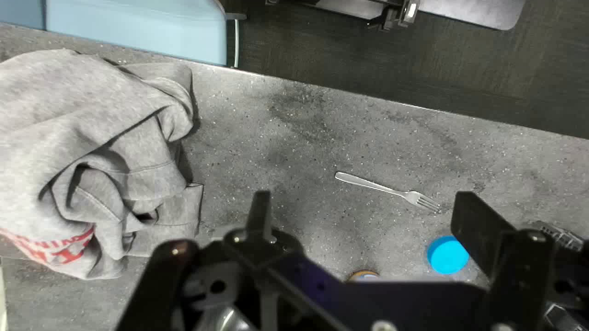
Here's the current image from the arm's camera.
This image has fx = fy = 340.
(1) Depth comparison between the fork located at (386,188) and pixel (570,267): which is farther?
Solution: the fork located at (386,188)
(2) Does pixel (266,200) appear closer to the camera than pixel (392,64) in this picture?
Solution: yes
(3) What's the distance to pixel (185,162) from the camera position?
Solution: 54.5 centimeters
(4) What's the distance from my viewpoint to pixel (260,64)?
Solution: 130.1 centimeters
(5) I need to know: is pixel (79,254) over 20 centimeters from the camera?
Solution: yes
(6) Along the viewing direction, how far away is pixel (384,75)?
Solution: 135.7 centimeters
